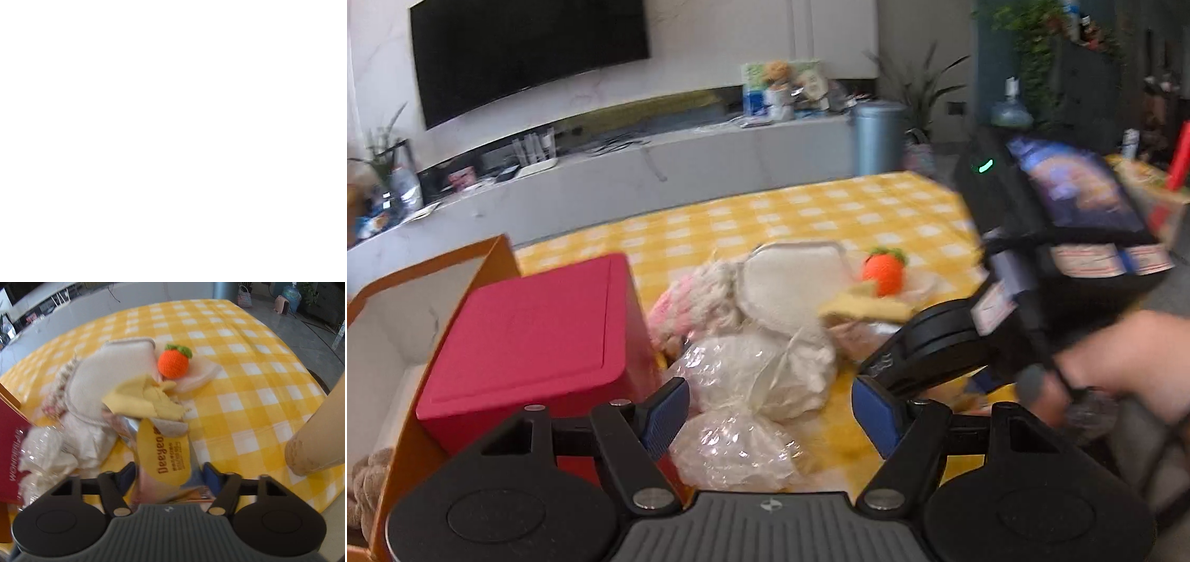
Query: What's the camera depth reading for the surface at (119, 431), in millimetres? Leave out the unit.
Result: 152
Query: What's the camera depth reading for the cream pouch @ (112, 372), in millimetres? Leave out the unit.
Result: 186
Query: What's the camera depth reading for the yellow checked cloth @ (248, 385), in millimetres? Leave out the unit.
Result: 203
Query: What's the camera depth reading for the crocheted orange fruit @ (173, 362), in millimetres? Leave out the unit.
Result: 187
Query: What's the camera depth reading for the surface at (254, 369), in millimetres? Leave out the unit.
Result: 216
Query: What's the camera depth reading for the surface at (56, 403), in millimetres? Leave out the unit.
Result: 172
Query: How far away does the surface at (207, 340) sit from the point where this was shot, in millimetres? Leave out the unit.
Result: 254
